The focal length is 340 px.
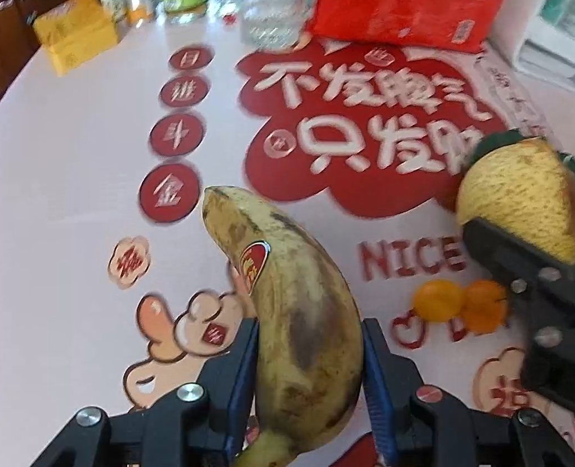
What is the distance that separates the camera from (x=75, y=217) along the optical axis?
25.6 centimetres

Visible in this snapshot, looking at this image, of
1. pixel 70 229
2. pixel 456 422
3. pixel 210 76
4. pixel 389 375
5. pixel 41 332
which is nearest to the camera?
pixel 456 422

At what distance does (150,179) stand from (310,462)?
0.823 feet

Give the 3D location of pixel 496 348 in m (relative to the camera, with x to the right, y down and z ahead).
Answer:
(0.163, 0.090, 0.223)

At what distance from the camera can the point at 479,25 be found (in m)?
0.38

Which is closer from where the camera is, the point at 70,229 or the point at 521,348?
the point at 521,348

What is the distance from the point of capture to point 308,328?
94 millimetres

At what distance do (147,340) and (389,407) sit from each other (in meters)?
0.19

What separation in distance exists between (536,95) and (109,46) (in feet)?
2.11

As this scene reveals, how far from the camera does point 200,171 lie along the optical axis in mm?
284

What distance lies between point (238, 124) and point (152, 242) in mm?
139

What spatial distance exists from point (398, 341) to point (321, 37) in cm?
38.3

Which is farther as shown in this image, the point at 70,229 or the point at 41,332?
the point at 70,229

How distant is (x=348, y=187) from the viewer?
0.934 ft

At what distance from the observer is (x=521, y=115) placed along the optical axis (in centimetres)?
37.0

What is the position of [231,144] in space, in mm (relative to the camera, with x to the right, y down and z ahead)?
(-50, -80, 300)

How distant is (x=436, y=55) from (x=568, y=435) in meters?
0.49

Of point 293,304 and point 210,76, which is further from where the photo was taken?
point 210,76

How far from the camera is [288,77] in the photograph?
354 millimetres

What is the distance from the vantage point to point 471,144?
0.33m

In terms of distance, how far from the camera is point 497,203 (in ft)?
0.39

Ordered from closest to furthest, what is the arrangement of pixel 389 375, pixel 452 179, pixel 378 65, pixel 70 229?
pixel 389 375 → pixel 70 229 → pixel 452 179 → pixel 378 65

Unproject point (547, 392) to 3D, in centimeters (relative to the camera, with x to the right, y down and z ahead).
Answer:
(7.0, 4.3, 6.5)
